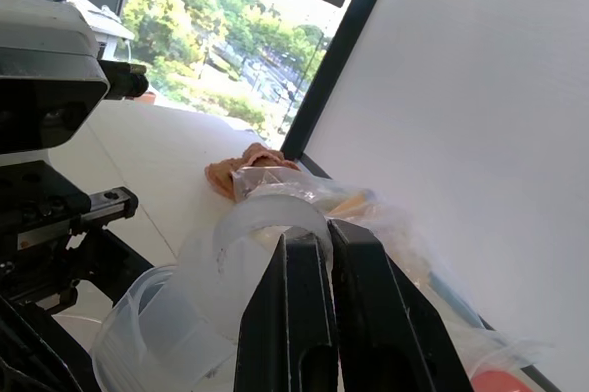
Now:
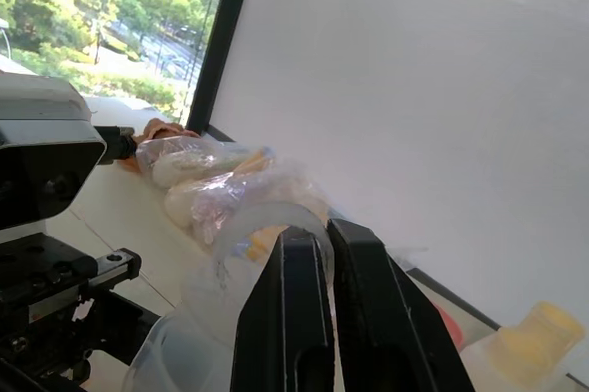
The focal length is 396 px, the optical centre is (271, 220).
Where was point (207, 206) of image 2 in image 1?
hidden
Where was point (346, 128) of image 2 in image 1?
[459, 181]
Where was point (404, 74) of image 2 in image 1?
[541, 130]
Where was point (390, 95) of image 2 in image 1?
[519, 152]
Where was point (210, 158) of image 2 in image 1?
[309, 195]
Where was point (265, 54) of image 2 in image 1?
[376, 90]
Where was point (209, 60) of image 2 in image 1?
[314, 90]
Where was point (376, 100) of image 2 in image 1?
[501, 155]
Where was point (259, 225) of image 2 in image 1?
moved
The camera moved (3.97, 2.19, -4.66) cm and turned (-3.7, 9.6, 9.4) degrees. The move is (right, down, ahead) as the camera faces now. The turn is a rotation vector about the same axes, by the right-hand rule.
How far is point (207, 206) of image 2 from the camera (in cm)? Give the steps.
Match in image 1: hidden, so can't triangulate
Estimated depth ≈ 49.6 cm
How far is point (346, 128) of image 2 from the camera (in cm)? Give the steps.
Match in image 1: (459, 181)
Lens distortion: small
With the camera's turn undone = (459, 181) rotated by (3.7, -9.6, -9.4) degrees = (375, 135)
Shift in x = 375 - 346 = 29 px
Pixels from centre = 375 - 271 = 104 px
Depth = (focal length * move right - pixels from centre * move ahead) / shift = (396 * 3.97 - 104 * (-4.66)) / 29 = (1572.12 - (-484.64)) / 29 = 2056.76 / 29 = 70.9 cm
